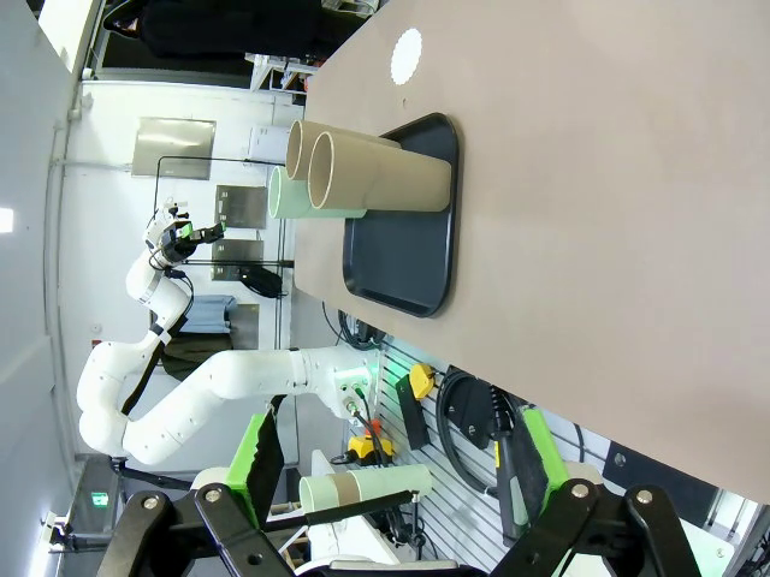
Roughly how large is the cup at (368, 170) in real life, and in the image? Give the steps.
Physical span ≈ 16.7 cm
Edge pixels: (309, 169), (450, 173)
Span in the image = √((450 − 309)² + (173 − 169)²) = 141 px
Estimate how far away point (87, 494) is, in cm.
352.4
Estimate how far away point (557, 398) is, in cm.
36.7
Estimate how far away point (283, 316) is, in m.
4.482
